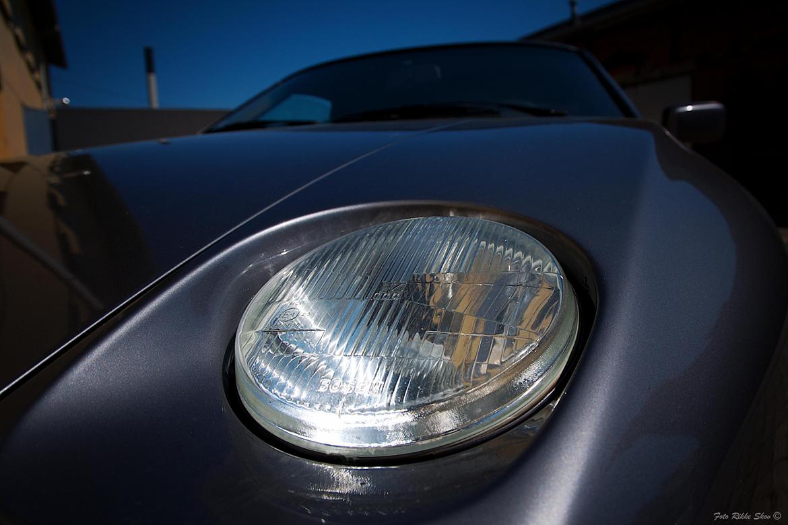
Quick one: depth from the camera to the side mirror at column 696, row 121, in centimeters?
196.0 centimeters.
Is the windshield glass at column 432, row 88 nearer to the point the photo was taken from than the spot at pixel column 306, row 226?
No.
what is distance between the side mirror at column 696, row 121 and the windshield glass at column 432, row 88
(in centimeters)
79.8 centimeters.
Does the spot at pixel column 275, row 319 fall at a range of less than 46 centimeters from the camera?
No.
